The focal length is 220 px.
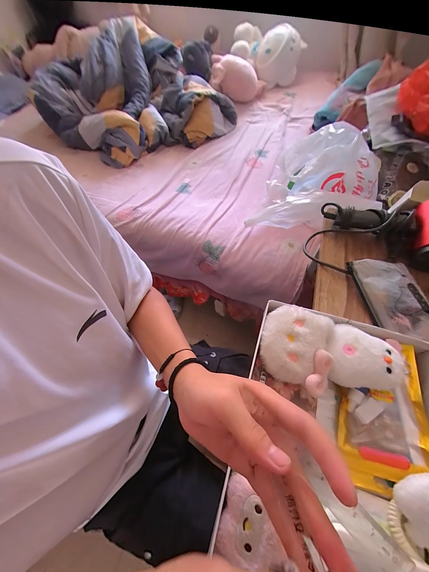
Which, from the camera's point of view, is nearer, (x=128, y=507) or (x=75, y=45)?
(x=128, y=507)

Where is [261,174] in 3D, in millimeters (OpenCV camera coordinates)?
(192, -458, 903)

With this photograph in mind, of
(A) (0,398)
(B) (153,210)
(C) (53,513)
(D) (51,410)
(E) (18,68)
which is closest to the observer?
(A) (0,398)

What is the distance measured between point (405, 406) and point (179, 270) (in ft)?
2.269

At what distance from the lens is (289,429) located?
0.526 ft

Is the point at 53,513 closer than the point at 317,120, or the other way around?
the point at 53,513

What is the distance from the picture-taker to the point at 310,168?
24.51 inches

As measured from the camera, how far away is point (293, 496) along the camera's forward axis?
5.70 inches

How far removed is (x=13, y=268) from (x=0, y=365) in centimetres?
7.0

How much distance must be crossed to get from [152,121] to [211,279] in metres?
0.787

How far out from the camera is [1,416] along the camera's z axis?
155mm

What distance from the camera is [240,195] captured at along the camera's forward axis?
0.826 metres

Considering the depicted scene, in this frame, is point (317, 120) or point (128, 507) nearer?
point (128, 507)

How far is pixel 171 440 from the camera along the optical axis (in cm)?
45.4

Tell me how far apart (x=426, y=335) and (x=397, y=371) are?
10.3 cm

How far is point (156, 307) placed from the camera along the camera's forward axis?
0.346 metres

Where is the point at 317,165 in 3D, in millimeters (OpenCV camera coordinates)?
(291, -338, 617)

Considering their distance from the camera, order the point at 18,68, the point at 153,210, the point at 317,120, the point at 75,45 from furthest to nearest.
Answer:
1. the point at 18,68
2. the point at 75,45
3. the point at 317,120
4. the point at 153,210

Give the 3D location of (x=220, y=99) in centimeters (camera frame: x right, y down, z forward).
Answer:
(2.8, -85.6, 100.6)

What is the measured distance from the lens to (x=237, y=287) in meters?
0.746

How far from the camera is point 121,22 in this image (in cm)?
97.7

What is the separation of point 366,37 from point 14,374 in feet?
5.917

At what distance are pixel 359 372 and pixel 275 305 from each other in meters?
0.131
